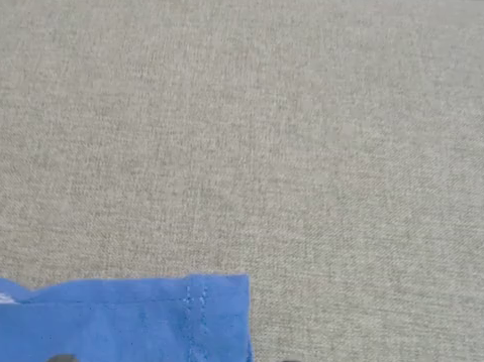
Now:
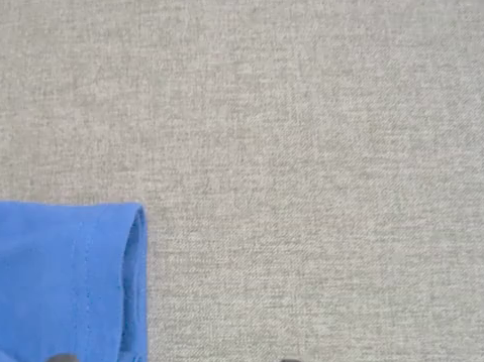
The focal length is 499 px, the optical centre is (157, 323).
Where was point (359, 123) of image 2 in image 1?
out of view
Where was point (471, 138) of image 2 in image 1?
out of view
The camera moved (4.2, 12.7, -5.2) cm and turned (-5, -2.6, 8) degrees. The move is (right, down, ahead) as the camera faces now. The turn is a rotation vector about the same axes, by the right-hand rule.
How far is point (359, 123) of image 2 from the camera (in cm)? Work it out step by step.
Same point in image 1: out of view, so can't triangulate
Depth ≈ 19.0 cm
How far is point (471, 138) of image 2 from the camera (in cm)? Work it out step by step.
Same point in image 1: out of view, so can't triangulate
Depth ≈ 18.7 cm
